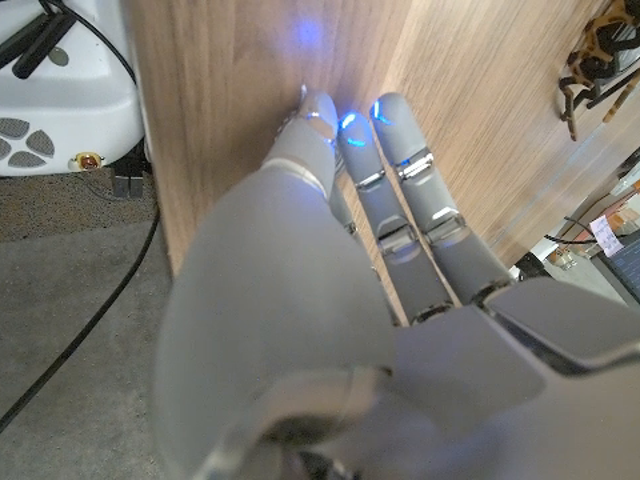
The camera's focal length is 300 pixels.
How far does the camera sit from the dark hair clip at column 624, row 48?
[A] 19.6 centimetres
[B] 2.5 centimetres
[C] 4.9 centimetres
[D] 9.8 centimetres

[A] 19.6 centimetres

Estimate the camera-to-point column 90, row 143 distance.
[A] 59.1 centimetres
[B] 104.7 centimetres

[A] 59.1 centimetres

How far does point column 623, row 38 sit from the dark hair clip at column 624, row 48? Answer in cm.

0.6 centimetres

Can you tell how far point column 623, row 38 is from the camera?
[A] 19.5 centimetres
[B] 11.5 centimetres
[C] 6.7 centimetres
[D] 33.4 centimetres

[A] 19.5 centimetres

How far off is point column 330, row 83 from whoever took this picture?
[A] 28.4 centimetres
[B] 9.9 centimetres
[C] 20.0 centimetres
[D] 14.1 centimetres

[D] 14.1 centimetres

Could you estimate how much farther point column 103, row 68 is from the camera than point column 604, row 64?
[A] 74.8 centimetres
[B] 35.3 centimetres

[B] 35.3 centimetres

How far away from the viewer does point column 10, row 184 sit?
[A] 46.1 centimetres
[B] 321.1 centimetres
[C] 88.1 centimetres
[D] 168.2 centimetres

[C] 88.1 centimetres

